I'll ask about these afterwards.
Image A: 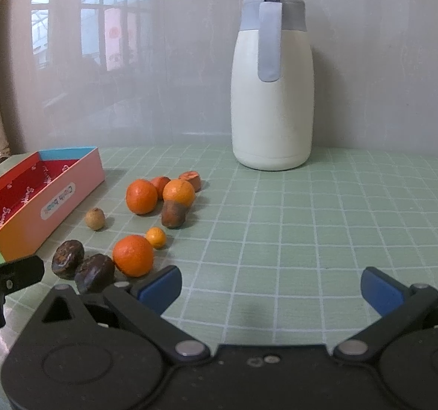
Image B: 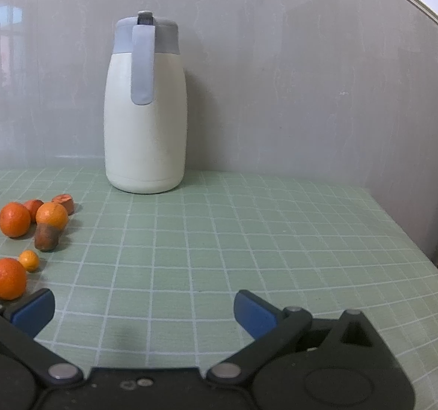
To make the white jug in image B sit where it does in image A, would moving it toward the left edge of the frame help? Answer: No
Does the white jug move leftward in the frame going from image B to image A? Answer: No
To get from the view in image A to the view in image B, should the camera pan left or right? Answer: Right
